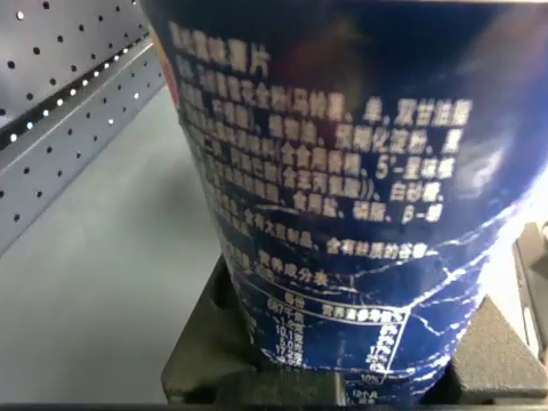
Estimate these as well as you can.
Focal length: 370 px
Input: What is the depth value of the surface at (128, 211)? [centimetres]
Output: approximately 31.7 cm
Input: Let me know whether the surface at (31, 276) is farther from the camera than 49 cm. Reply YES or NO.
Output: NO
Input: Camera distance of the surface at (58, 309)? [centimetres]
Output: approximately 25.7 cm
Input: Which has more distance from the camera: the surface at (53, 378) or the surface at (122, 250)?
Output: the surface at (122, 250)
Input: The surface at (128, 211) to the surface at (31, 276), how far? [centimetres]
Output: approximately 8.0 cm
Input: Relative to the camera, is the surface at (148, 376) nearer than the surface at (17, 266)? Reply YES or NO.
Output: YES
